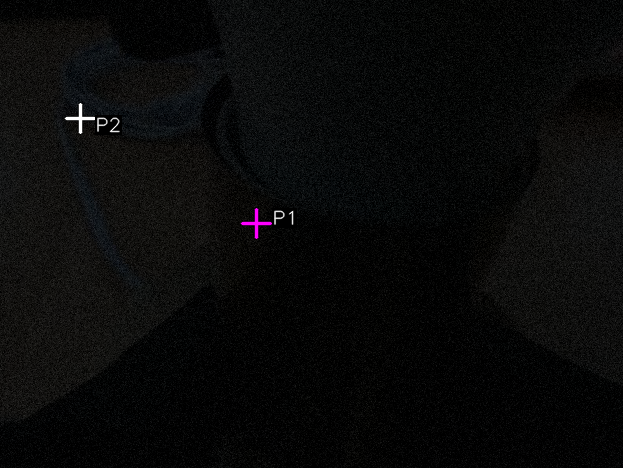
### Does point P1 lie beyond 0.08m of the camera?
No.

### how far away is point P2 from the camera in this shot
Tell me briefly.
Point P2 has a depth from the camera of 0.258m.

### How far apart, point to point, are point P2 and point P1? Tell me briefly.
The estimated distance from point P1 to point P2 is 0.234m.

